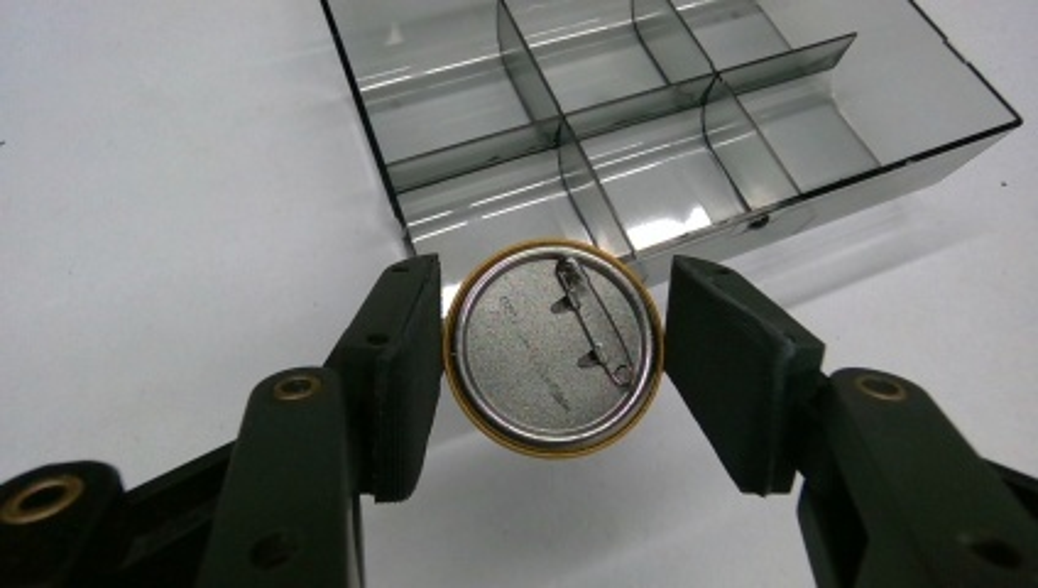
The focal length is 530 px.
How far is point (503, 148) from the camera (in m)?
0.179
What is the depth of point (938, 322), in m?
0.180
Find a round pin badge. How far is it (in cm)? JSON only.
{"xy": [552, 334], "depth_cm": 9.9}
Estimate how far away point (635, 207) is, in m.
0.189
